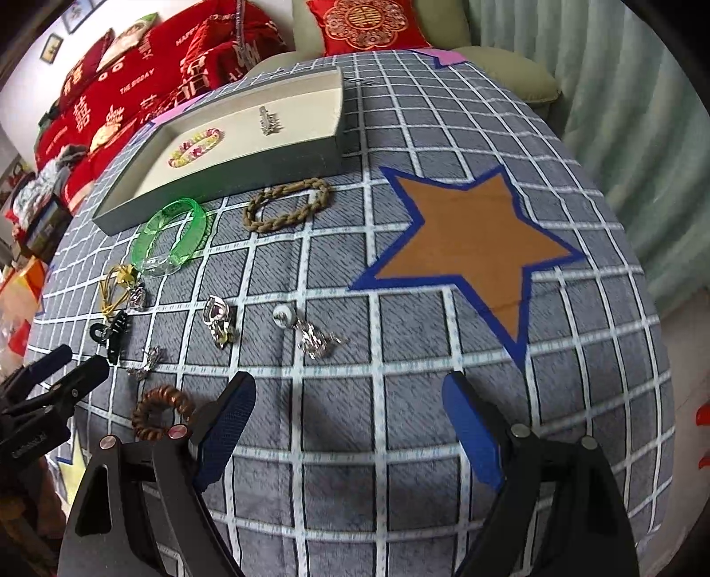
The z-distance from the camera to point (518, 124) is 207 millimetres.
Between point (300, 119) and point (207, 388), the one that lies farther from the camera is point (300, 119).
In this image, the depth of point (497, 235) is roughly 150 millimetres.
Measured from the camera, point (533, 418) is 104 millimetres away.
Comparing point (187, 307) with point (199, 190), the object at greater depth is point (199, 190).
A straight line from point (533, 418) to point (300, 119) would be 324 millimetres long.
